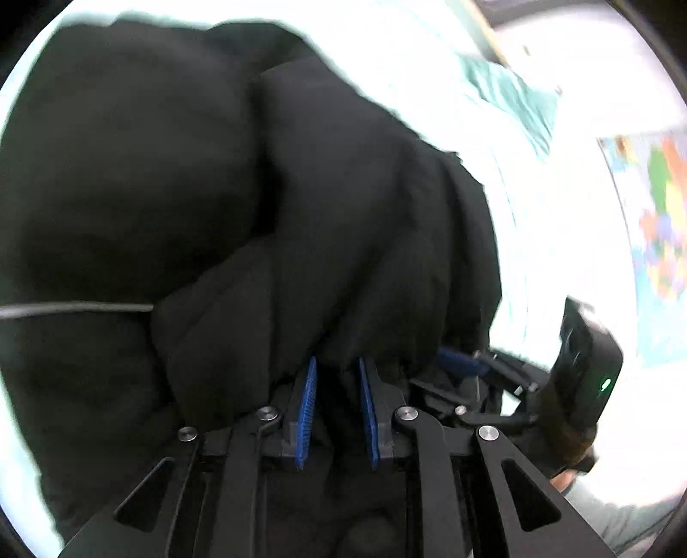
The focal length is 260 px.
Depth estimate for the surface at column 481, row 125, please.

54.3 cm from the camera.

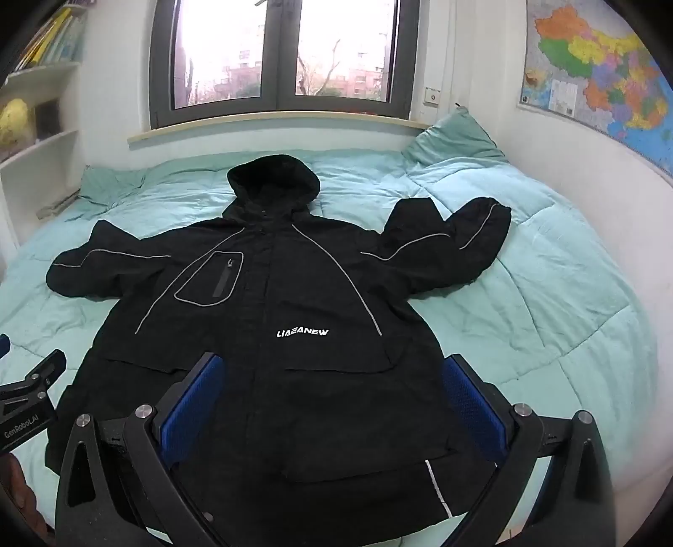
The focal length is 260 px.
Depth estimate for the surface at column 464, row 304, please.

44.4 cm from the camera.

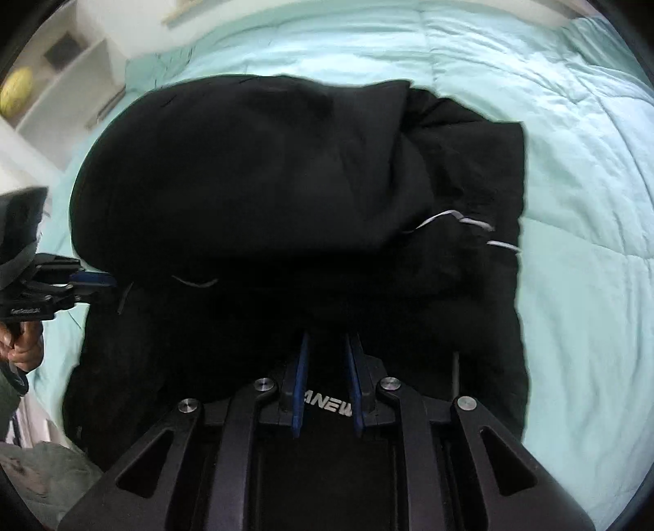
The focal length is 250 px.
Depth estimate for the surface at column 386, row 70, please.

32.1 cm from the camera.

